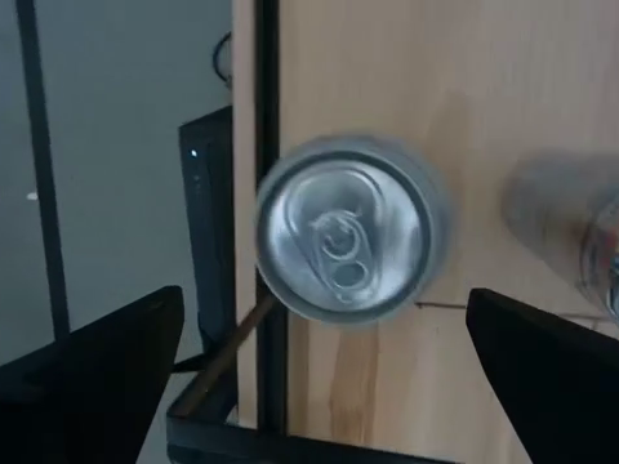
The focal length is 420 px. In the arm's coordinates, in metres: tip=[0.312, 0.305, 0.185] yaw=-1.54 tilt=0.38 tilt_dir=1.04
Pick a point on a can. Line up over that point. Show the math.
Can: at (344, 228)
Spot straight below the gripper: (346, 289)
Offset right in the picture ≈ 0.000 m
Offset up in the picture ≈ 0.019 m
Picture right, in the arm's axes = (cos(yaw), sin(yaw)) = (cos(-1.54), sin(-1.54)) = (0.031, -1.000)
Picture up, in the arm's axes = (-sin(yaw), cos(yaw)) = (1.000, 0.031)
Move = offset right × picture right + offset up × picture up = 0.000 × (0.031, -1.000) + 0.019 × (1.000, 0.031) = (0.019, 0.001) m
Target = tip + move = (0.312, 0.305) + (0.019, 0.001) = (0.331, 0.306) m
Length of the move = √(0.019² + 0.001²) = 0.019 m
Lined up before the move (within 0.02 m)? 0.019 < 0.02, so yes
